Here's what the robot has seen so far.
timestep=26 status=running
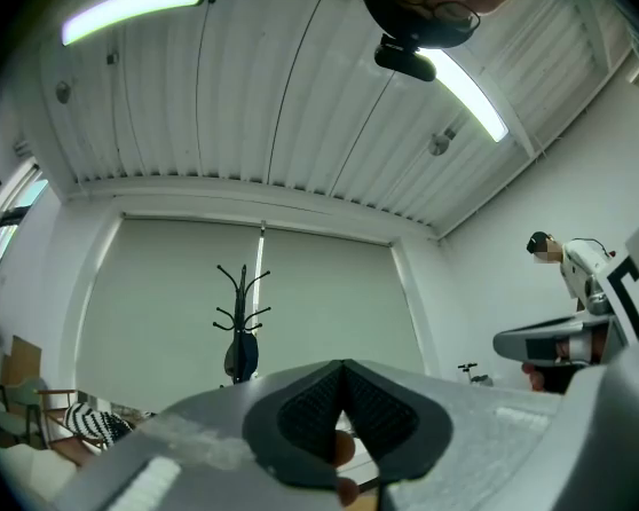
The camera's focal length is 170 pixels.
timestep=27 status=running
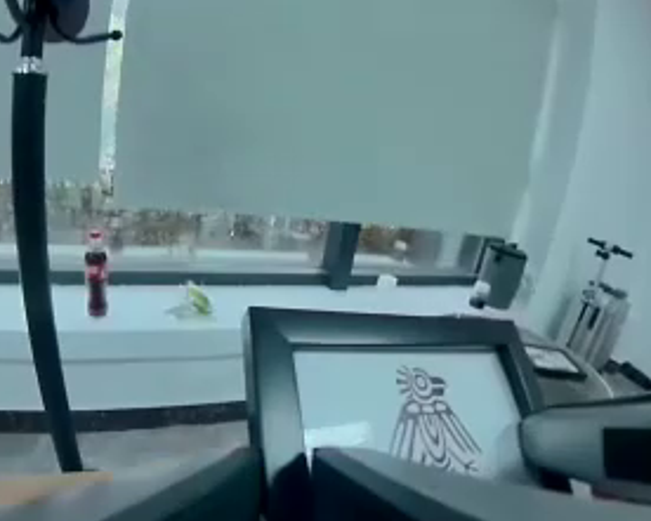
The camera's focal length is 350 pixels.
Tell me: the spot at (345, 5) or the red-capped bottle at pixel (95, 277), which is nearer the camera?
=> I'd say the red-capped bottle at pixel (95, 277).
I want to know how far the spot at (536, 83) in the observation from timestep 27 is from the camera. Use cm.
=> Depth: 139 centimeters.
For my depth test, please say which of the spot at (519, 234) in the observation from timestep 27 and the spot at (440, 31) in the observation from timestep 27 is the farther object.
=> The spot at (519, 234) in the observation from timestep 27 is farther.
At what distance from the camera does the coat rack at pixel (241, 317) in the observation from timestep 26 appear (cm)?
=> Looks like 86 centimeters.
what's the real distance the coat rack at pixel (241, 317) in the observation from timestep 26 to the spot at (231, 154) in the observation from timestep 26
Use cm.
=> Around 152 centimeters, point to point.
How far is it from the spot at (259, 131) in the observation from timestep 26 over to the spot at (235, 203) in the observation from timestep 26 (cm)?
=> The distance is about 74 centimeters.
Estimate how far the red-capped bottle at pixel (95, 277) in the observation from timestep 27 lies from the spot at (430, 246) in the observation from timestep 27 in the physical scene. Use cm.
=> ~140 centimeters
